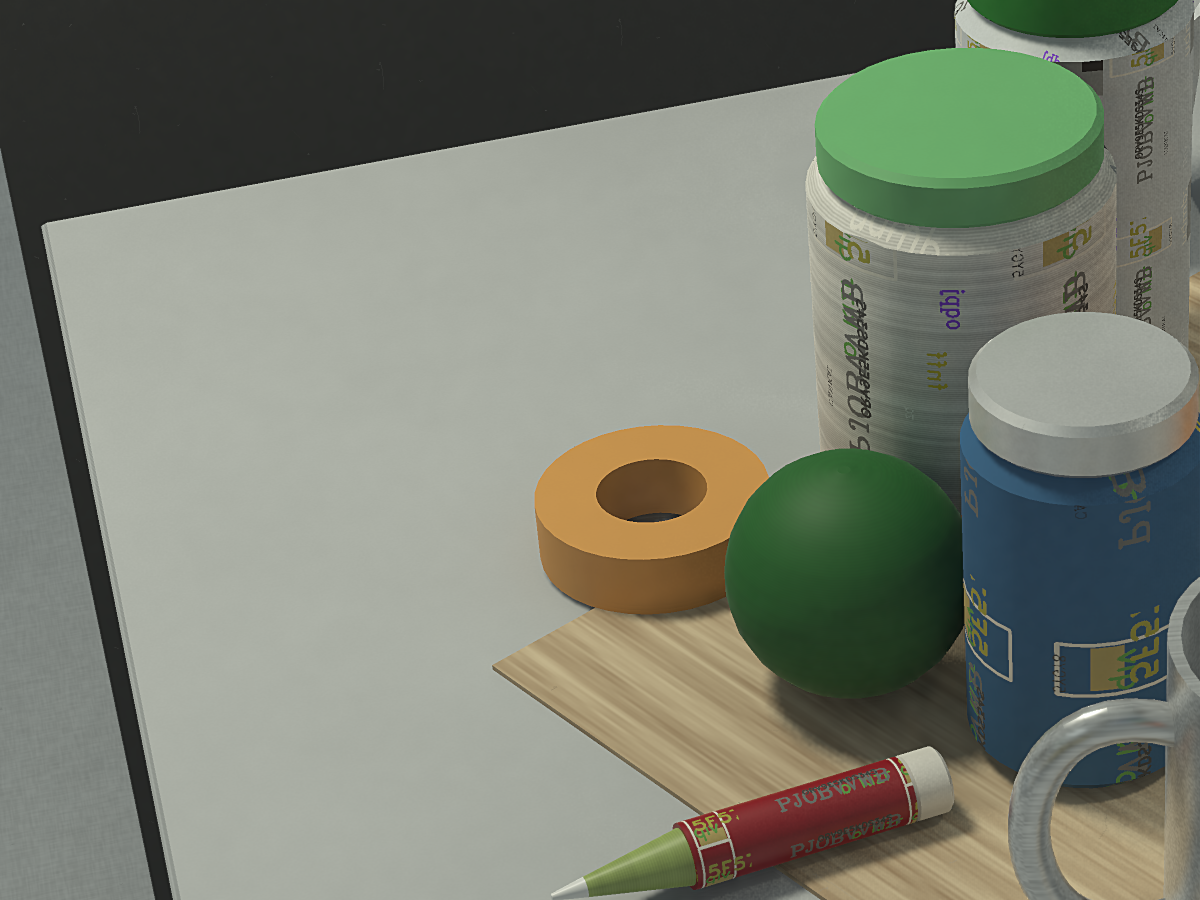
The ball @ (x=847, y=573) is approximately 2.5 inches in width.
